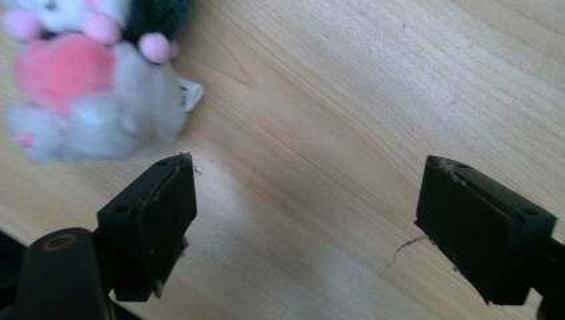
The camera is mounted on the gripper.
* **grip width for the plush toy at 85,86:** 3.6 cm
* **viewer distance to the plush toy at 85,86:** 8.8 cm
